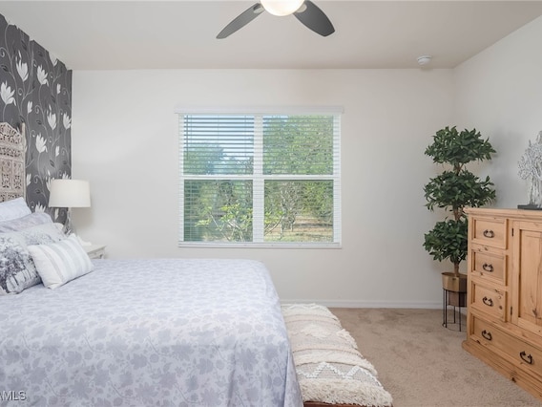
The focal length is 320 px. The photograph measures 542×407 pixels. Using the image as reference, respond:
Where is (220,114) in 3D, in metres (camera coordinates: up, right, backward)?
(1.02, -0.57, -3.71)

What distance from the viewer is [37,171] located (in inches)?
121

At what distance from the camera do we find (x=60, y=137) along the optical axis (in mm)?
3466

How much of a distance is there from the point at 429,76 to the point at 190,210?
10.3ft

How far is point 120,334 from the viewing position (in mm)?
1314

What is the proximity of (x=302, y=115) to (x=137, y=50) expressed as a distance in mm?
1828

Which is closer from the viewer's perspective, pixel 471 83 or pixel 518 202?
pixel 518 202

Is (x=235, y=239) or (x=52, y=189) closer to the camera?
(x=52, y=189)

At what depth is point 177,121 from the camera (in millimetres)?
3694

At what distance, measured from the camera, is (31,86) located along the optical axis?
2.96m

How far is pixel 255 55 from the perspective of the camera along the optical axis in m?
3.33

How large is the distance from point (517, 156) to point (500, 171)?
0.78 ft

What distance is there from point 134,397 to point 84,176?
10.2ft

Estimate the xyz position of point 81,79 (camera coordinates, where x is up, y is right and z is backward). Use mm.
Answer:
(1407, -2156, -3659)

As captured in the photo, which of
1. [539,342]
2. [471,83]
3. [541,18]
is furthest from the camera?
[471,83]

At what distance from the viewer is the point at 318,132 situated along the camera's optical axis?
148 inches

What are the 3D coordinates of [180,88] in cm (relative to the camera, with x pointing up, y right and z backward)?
(131, -103, -368)

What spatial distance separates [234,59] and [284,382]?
10.2 feet

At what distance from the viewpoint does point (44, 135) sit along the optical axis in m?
3.18

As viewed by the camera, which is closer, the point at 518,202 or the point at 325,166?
the point at 518,202

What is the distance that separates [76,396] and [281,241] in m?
2.69

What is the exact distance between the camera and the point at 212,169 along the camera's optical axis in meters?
3.77

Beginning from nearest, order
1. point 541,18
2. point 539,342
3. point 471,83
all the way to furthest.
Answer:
point 539,342, point 541,18, point 471,83
